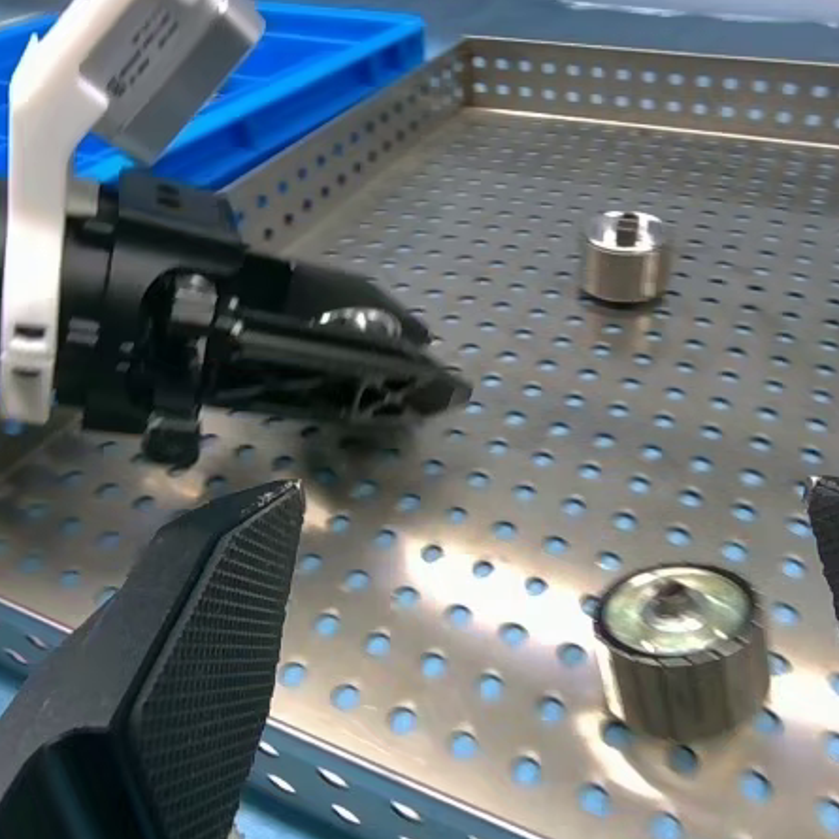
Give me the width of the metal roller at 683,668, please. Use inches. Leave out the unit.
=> 1.3
